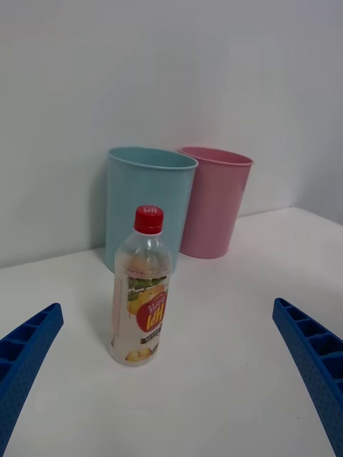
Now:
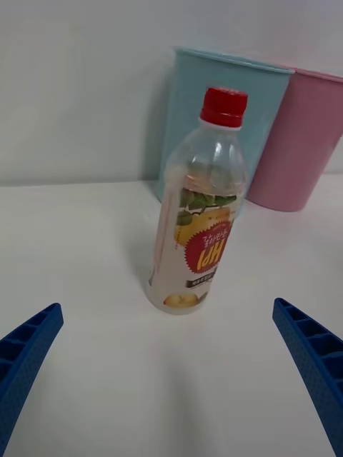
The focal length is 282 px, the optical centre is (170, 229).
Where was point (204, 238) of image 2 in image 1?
[149, 307]
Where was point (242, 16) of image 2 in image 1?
[155, 118]
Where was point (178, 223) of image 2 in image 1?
[129, 300]
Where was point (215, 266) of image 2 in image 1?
[160, 323]
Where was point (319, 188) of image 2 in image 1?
[237, 232]
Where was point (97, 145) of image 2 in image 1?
[48, 227]
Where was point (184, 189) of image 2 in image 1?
[129, 277]
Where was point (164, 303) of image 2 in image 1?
[126, 359]
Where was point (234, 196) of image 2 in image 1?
[165, 276]
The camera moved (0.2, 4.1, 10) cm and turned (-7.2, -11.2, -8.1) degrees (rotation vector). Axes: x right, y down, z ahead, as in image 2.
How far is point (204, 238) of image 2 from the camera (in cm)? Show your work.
Match in image 1: (149, 307)
Lens distortion: small
Corrected for the turn = (149, 307) rotated by (7.2, 11.2, 8.1) degrees = (196, 270)
Parallax in y = 270 - 238 = 32 px
Pixels from centre = 270 - 229 = 41 px
Depth = (focal length × move down - pixels from centre × move ahead) / parallax = (282 × 4.1 - 41 × 10) / 32 = (1156.2 - 410) / 32 = 746.2 / 32 = 23.3 cm
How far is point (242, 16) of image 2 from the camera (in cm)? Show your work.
Match in image 1: (155, 118)
Lens distortion: too large to triangulate
Depth ≈ 43.6 cm
